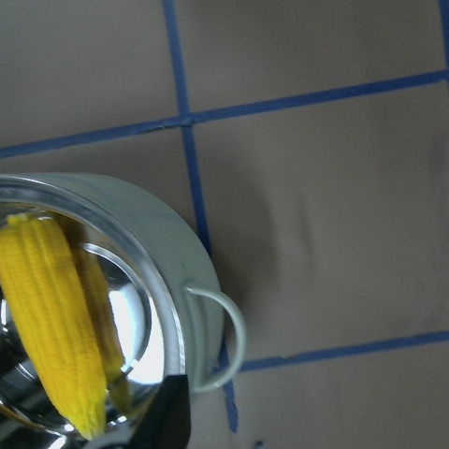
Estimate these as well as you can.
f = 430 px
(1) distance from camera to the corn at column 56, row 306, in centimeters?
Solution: 31.1 centimeters
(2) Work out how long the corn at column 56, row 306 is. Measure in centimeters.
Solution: 16.5 centimeters
